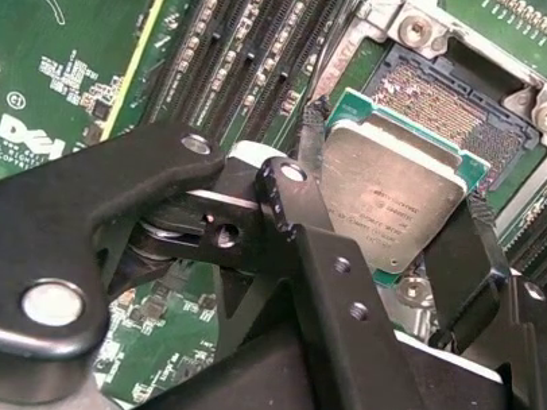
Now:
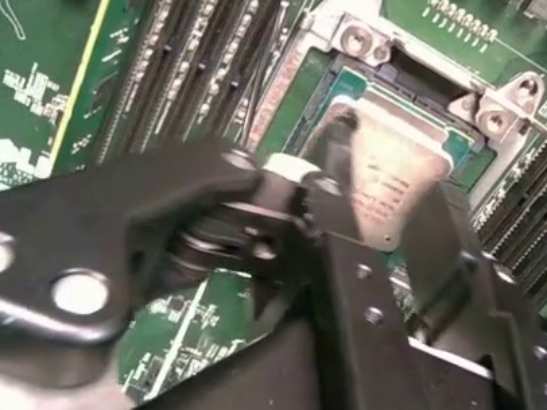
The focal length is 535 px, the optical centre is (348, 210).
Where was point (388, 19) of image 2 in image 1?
[446, 9]
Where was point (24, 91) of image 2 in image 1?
[61, 79]
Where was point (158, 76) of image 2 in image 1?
[204, 65]
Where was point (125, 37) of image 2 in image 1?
[176, 23]
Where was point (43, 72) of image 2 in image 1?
[82, 59]
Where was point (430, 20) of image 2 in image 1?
[489, 11]
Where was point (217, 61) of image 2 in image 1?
[266, 50]
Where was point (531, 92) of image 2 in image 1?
out of view
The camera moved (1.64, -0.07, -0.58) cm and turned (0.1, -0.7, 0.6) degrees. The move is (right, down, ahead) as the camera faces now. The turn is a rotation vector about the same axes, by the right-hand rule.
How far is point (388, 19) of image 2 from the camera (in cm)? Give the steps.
Match in image 1: (446, 9)
Lens distortion: small
With the camera's turn undone = (446, 9) rotated by (-0.1, 0.7, -0.6) degrees = (451, 9)
Shift in x = 451 − 388 = 63 px
Pixels from centre = 451 − 348 = 103 px
Depth = (focal length × move right − pixels from centre × move ahead) ÷ shift = (535 × 1.64 − 103 × (-0.58)) ÷ 63 = (877.4 − (-59.74)) ÷ 63 = 937.14 ÷ 63 = 14.9 cm
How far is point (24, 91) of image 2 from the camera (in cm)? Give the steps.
Match in image 1: (61, 79)
Lens distortion: small
With the camera's turn undone = (61, 79) rotated by (-0.1, 0.7, -0.6) degrees = (68, 84)
Shift in x = 68 − 24 = 44 px
Pixels from centre = 68 − 348 = -280 px
Depth = (focal length × move right − pixels from centre × move ahead) ÷ shift = (535 × 1.64 − (-280) × (-0.58)) ÷ 44 = (877.4 − 162.4) ÷ 44 = 715 ÷ 44 = 16.2 cm
